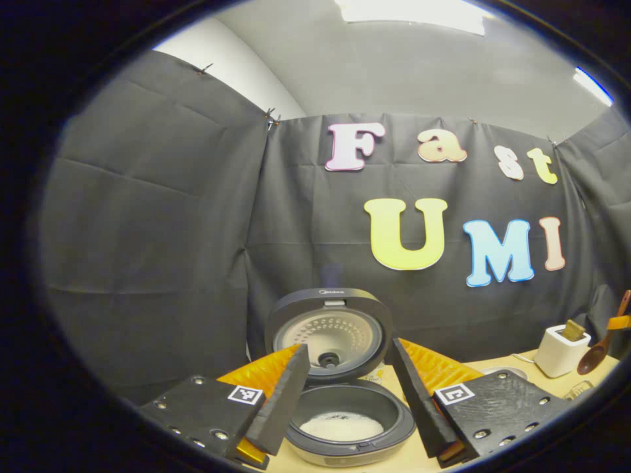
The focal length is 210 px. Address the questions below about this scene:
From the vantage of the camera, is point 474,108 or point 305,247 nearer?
point 305,247

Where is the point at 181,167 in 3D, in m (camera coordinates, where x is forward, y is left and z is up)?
(0.650, 0.533, 0.297)

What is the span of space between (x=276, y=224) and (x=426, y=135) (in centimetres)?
93.0

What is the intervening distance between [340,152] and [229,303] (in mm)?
942

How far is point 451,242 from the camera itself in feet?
2.389

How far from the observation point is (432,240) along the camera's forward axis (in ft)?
2.416

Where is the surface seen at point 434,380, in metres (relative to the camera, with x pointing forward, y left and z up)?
(0.073, -0.058, -0.089)

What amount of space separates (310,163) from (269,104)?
1601mm

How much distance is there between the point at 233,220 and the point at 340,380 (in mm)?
805

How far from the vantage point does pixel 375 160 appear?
0.914 meters

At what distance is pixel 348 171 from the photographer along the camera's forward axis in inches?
36.66

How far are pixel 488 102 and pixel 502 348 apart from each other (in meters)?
2.893

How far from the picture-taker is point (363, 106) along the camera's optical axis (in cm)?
234.4

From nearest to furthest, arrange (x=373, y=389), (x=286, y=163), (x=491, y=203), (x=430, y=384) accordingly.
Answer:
(x=430, y=384)
(x=373, y=389)
(x=491, y=203)
(x=286, y=163)

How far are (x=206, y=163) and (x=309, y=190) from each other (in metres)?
0.497

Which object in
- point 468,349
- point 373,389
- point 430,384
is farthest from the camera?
point 468,349

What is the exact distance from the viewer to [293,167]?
3.323ft

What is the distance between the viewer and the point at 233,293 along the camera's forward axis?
2.683 ft

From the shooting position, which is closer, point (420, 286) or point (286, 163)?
point (420, 286)

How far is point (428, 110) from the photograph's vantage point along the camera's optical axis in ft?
6.549

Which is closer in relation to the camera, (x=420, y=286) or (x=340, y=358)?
(x=340, y=358)

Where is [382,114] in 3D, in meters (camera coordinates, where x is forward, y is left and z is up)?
(1.000, -0.359, 0.828)

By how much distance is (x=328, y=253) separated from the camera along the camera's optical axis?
0.851m
